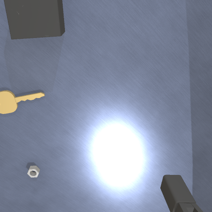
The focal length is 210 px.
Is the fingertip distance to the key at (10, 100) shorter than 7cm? No.
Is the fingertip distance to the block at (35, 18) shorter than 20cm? Yes.
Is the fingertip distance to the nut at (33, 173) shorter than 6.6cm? No.
